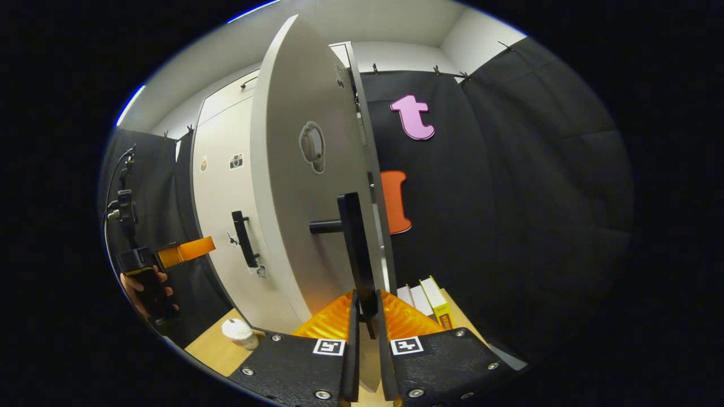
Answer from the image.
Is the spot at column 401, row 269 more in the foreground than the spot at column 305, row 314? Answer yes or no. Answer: No.
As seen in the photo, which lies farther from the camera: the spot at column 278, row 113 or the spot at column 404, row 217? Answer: The spot at column 404, row 217.
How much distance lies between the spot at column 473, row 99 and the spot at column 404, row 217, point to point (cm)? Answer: 84.8 cm.
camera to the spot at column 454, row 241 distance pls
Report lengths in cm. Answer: 74.2 cm.
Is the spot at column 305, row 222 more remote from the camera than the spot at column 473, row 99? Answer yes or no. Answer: No.
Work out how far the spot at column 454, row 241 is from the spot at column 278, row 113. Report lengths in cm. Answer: 83.4 cm.
